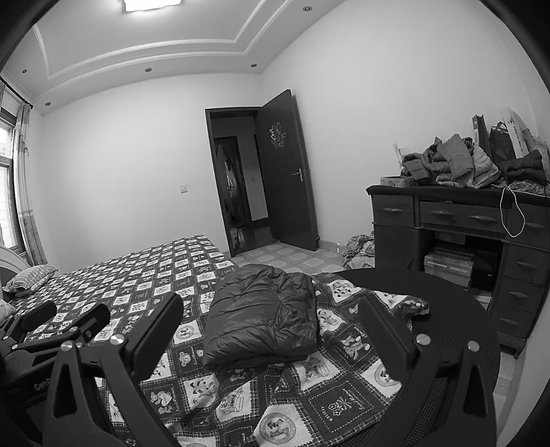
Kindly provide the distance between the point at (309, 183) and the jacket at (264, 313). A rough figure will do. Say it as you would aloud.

seven feet

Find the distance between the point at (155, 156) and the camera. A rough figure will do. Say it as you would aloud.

seven feet

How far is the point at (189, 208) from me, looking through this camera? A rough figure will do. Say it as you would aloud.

eight feet

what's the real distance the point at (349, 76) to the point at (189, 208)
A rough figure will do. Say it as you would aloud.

eight feet

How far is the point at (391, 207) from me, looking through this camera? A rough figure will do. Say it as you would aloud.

three feet

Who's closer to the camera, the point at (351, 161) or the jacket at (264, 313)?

the jacket at (264, 313)

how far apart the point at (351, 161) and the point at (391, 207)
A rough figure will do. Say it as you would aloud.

three feet

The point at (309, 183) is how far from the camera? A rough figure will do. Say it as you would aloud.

eight feet

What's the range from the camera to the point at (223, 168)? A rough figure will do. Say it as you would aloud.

fourteen feet

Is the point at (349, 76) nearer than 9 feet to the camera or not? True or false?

true

